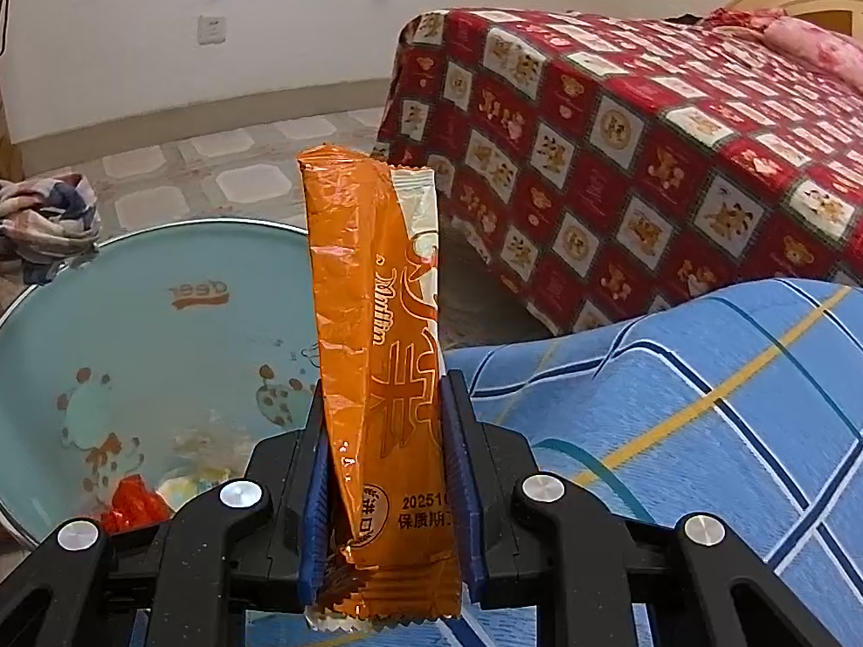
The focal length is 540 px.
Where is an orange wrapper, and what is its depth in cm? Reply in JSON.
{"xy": [372, 217], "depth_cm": 14.9}
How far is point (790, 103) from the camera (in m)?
0.843
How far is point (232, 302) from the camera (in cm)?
33.8
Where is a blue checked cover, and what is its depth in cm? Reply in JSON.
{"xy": [794, 410], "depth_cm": 20.8}
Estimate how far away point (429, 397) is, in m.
0.111
